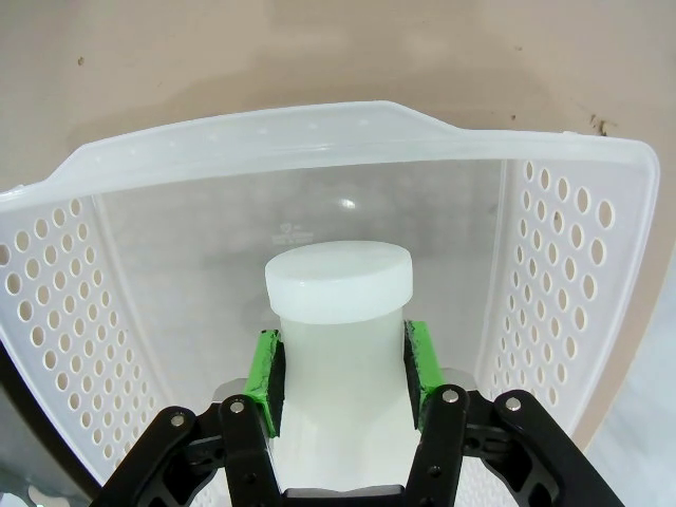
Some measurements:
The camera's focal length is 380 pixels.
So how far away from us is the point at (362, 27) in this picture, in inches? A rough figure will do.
Somewhere near 5 in.
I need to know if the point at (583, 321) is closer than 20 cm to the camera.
Yes.
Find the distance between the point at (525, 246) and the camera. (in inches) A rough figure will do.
I'd say 6 in.
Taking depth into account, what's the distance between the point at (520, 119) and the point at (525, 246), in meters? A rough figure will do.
They're about 0.05 m apart.
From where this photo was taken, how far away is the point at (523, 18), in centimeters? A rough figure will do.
12 cm or so.
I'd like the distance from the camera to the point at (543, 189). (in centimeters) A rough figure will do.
About 13 cm.
